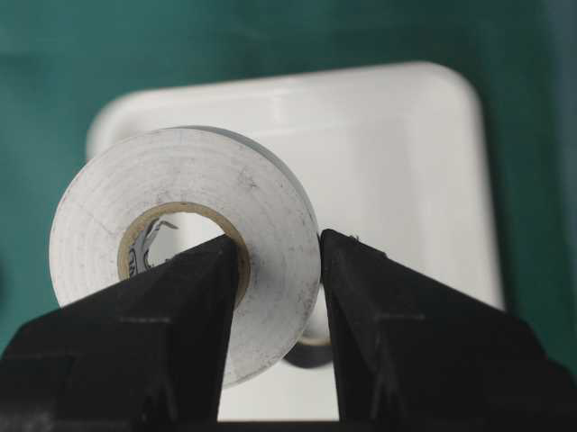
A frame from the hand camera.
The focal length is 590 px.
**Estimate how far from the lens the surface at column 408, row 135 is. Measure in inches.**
14.9 inches.

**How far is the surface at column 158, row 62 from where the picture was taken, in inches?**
13.9 inches.

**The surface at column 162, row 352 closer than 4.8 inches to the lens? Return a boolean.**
True

